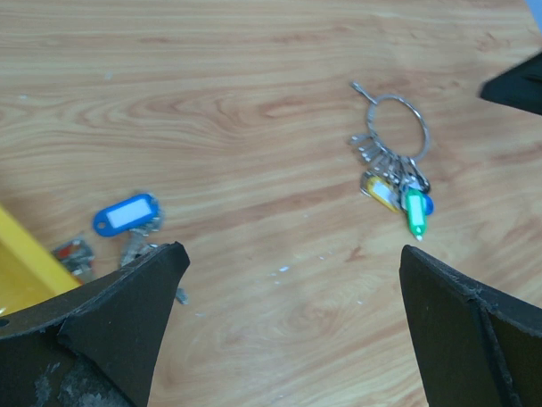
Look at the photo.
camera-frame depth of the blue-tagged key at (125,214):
292mm.
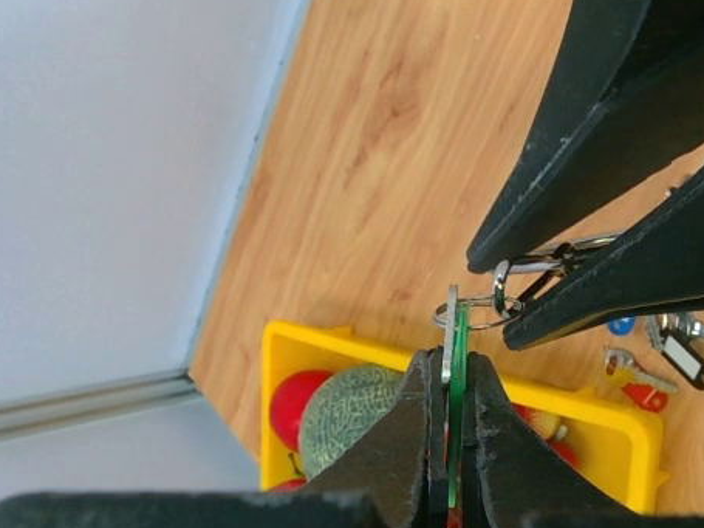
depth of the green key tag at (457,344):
121mm.
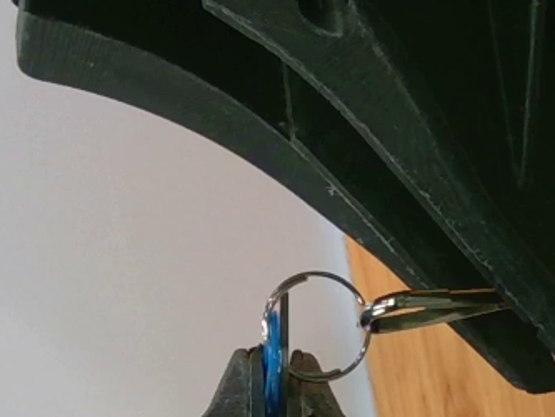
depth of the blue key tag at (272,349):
124mm.
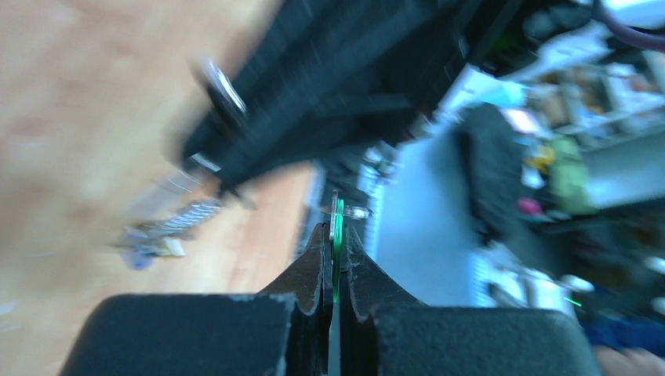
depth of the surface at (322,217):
450mm.
